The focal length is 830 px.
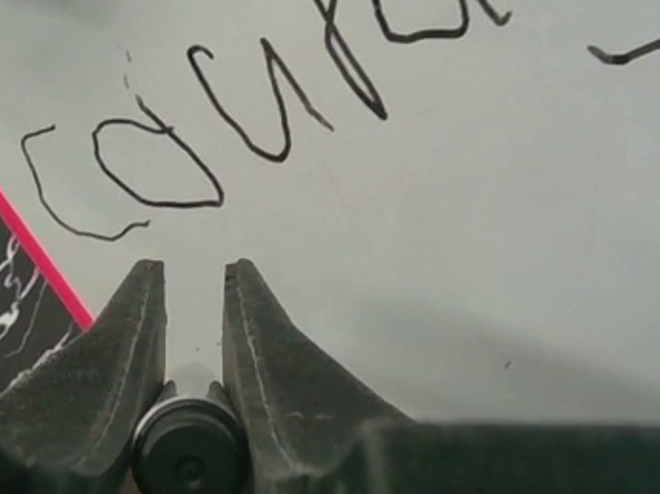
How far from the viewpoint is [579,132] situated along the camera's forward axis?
0.223m

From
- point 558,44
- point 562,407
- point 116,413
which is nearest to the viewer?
point 116,413

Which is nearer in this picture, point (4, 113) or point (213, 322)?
point (4, 113)

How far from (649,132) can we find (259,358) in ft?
0.510

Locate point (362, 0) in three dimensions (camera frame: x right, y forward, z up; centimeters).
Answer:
(0.8, 21.5, 6.5)

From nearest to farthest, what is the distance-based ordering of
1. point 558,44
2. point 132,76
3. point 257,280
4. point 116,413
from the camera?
point 116,413 → point 257,280 → point 558,44 → point 132,76

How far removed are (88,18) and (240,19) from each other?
0.045 m

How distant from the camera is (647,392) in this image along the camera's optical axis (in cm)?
25.9

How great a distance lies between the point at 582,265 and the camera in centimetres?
24.1

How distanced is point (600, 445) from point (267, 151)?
20.8cm

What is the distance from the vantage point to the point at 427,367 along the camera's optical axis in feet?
0.871

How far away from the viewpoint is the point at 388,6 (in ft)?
0.703

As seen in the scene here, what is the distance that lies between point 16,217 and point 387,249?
0.403ft

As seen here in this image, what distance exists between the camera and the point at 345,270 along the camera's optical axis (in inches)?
10.00

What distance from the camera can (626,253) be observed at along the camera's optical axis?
0.780ft

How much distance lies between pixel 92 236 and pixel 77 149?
3.1 cm

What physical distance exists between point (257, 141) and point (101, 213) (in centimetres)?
6.0

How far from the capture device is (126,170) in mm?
250

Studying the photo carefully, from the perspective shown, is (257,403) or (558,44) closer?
(257,403)

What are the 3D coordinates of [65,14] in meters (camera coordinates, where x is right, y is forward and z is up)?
(-0.077, 0.227, 0.068)

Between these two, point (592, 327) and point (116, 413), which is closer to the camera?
point (116, 413)

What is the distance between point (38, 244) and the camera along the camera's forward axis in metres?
0.269

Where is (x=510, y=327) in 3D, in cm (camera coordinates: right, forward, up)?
(5.1, 25.4, -2.3)
